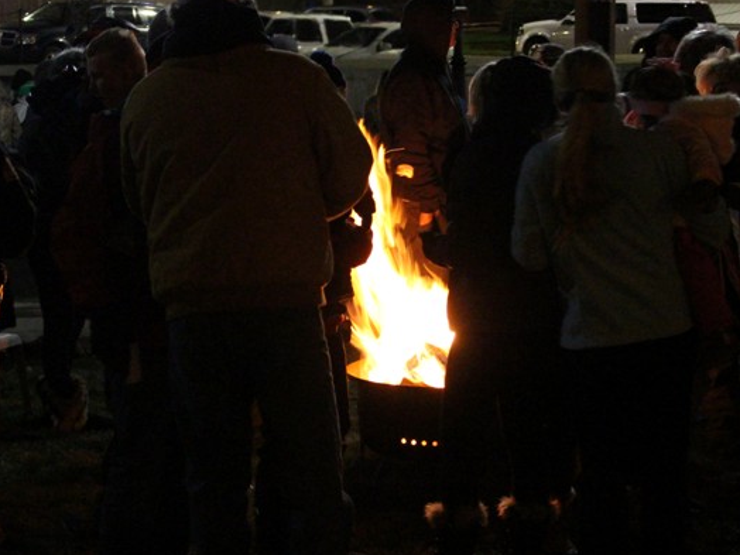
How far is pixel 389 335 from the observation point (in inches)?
286

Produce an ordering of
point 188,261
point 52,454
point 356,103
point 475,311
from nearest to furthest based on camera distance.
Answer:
point 188,261
point 475,311
point 52,454
point 356,103

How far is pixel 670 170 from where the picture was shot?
5.25 m

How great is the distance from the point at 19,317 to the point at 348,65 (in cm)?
1277

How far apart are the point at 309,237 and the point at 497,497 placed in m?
2.55

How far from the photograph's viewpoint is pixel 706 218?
534 centimetres

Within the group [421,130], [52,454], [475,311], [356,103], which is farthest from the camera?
[356,103]

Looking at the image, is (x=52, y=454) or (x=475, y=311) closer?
(x=475, y=311)

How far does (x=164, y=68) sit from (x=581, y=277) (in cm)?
153

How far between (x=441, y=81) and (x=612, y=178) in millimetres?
1862

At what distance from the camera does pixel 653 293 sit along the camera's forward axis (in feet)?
17.0

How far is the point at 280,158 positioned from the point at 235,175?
0.49 ft

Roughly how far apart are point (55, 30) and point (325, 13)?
8759 millimetres

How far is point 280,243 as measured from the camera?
4726 mm

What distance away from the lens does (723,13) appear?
45.5m

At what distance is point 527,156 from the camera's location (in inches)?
209

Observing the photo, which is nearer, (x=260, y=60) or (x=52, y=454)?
(x=260, y=60)

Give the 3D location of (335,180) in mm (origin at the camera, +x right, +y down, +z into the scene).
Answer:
(-108, -303, 4881)

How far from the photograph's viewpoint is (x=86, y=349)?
34.4 feet

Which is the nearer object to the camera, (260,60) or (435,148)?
(260,60)

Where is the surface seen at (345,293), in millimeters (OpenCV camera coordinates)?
(-100, 63, 6342)

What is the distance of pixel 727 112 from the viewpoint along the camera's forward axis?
216 inches

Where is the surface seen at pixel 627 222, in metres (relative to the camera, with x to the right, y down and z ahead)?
(0.86, -0.18, 5.18)
